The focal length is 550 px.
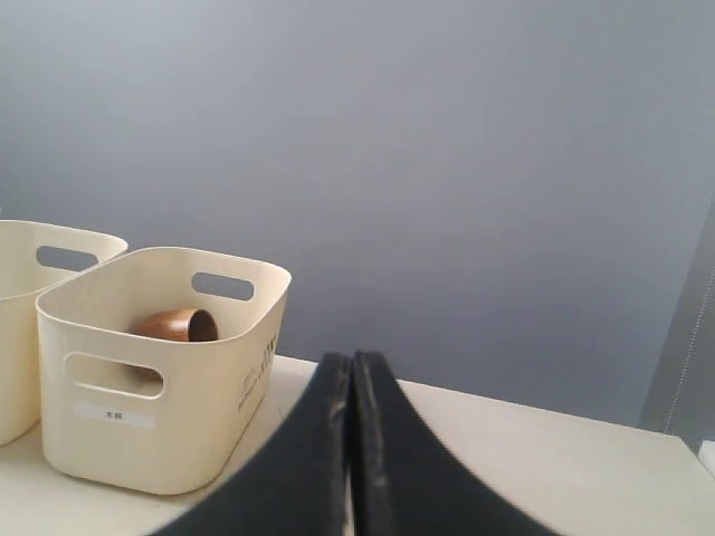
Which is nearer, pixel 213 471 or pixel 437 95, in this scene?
pixel 213 471

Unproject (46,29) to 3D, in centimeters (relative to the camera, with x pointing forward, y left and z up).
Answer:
(91.6, 51.0, 35.4)

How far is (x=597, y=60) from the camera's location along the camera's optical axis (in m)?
0.796

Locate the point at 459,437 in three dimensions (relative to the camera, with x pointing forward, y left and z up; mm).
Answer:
(597, -112, -208)

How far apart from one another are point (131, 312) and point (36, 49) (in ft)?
1.960

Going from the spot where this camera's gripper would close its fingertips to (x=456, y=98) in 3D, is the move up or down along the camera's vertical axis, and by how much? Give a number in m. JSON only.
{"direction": "up", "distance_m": 0.252}

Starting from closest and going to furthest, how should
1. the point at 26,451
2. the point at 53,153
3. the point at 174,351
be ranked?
1. the point at 174,351
2. the point at 26,451
3. the point at 53,153

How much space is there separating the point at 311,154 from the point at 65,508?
0.604 metres

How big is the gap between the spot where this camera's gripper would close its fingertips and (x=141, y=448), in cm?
37.4

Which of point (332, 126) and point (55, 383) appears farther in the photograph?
point (332, 126)

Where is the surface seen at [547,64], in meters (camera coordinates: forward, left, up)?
(0.806, -0.279, 0.262)

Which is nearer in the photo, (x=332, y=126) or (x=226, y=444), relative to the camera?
(x=226, y=444)

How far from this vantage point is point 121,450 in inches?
17.06

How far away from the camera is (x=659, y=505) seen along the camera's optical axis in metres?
0.537

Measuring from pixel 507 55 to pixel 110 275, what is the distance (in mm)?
616

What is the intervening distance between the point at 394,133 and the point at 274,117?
0.196 metres

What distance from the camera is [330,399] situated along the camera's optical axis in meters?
0.093

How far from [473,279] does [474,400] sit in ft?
0.839

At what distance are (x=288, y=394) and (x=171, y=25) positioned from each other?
616 millimetres

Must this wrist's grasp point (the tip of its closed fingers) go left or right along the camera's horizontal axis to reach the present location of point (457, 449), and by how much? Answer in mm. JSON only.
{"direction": "right", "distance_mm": 106}

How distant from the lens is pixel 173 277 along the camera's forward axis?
0.639m

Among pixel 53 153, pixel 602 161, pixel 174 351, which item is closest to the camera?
pixel 174 351

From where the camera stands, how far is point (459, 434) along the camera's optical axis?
60.2 centimetres

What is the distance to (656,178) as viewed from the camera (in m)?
0.818

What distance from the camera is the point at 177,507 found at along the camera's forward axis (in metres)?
0.438

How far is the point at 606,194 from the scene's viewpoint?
2.734ft

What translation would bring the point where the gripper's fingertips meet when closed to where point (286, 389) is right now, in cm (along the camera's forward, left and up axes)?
(51.5, 7.9, -13.5)
